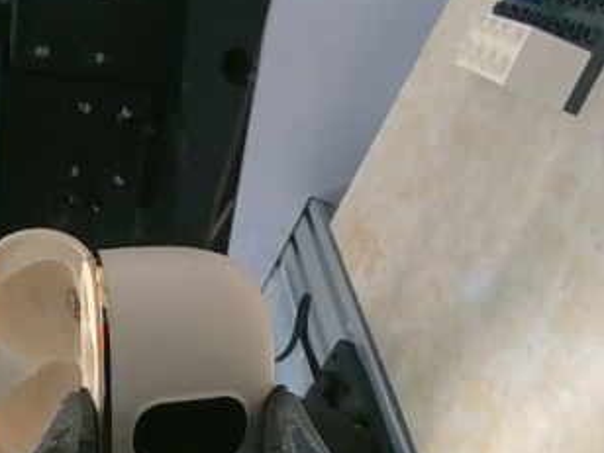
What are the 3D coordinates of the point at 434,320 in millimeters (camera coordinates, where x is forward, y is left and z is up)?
(534, -80, -59)

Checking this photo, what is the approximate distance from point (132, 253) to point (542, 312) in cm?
34.3

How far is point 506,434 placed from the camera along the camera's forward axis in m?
0.433

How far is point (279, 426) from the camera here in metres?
0.122

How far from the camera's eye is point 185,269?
13.3 cm

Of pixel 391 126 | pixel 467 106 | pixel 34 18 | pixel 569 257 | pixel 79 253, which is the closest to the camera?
pixel 79 253

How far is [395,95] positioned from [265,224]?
16.9 cm

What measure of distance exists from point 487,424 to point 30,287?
352 mm

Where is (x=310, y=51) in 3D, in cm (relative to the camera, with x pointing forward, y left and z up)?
(74.3, -0.5, 14.8)

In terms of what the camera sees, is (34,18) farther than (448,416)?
No

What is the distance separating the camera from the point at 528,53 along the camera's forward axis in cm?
45.5

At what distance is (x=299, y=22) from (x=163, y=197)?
1.853ft

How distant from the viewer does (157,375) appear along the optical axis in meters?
0.126

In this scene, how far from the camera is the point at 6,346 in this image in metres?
0.144

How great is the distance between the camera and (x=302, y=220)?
811 millimetres

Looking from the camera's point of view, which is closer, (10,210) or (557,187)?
(10,210)

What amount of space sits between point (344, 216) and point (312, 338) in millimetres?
109

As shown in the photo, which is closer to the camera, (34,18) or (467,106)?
(34,18)

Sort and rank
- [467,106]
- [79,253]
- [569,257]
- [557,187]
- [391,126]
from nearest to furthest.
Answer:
[79,253] → [569,257] → [557,187] → [467,106] → [391,126]

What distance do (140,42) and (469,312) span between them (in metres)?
0.351

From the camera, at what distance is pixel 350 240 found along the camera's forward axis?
69.7 cm

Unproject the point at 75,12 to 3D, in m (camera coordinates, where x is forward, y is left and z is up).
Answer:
(0.186, 0.050, 0.047)

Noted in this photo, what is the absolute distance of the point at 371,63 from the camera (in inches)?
29.70
